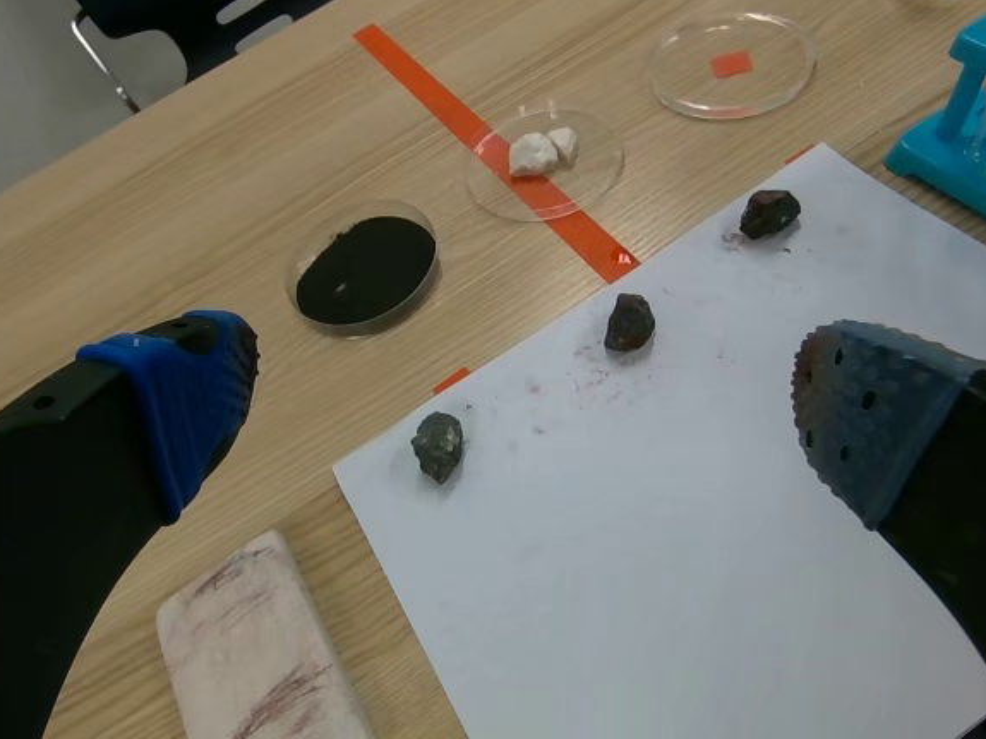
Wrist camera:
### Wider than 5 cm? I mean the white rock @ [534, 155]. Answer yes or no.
No.

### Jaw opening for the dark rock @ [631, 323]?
Approximately 2.1 cm.

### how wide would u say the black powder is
Approximately 7.9 cm.

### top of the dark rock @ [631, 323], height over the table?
Approximately 2.1 cm.

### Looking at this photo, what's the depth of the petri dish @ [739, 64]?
Approximately 39.5 cm.

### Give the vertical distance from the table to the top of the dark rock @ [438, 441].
Approximately 2.0 cm.

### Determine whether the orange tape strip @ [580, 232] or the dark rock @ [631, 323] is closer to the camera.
The dark rock.

